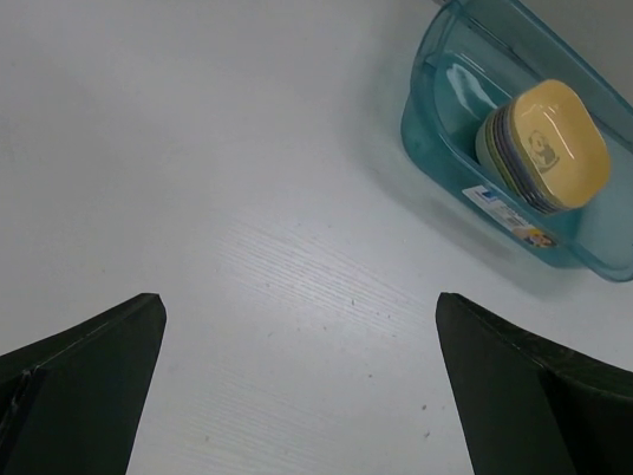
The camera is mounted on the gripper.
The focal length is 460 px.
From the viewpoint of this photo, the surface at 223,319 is 40.1 centimeters away.
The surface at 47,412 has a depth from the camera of 8.5 centimeters.
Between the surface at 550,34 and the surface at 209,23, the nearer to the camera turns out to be the surface at 209,23.
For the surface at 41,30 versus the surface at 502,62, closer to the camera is the surface at 41,30.
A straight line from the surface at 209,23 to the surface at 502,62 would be 39.2 centimeters long.
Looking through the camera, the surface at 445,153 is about 45.1 centimeters away.
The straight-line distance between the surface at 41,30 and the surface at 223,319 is 29.2 centimeters.
